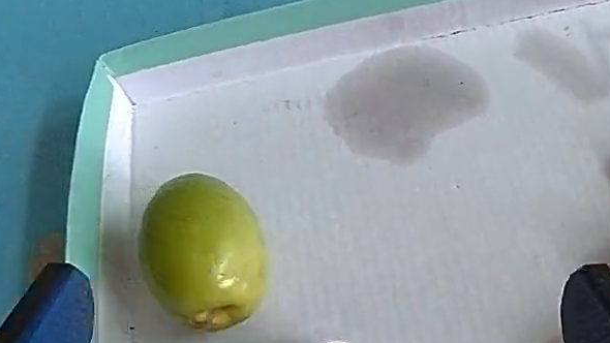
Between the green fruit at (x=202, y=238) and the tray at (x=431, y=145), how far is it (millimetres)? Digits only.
89
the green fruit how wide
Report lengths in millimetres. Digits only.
36
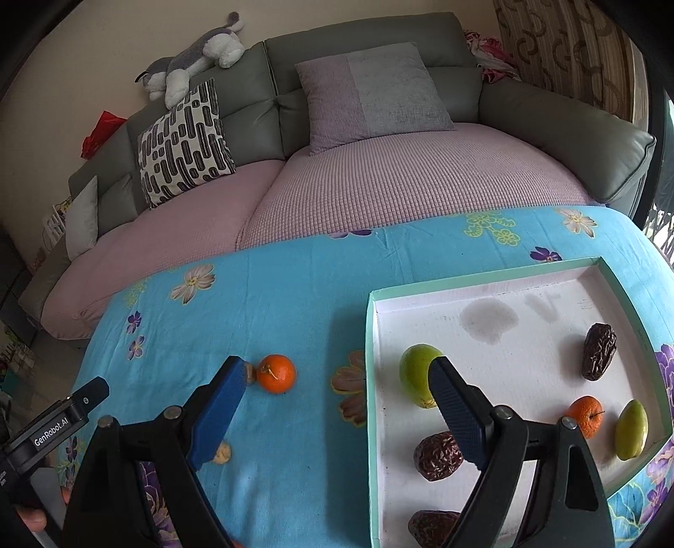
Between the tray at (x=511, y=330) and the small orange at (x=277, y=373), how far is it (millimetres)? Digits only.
214
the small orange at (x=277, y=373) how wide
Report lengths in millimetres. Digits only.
34
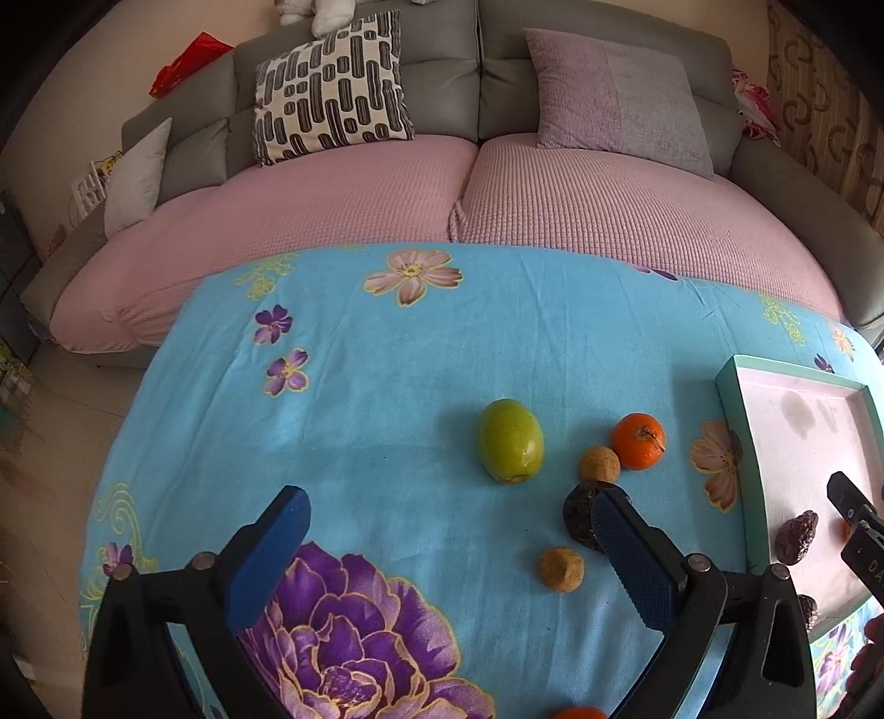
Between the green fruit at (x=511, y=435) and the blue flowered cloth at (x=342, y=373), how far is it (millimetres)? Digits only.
133
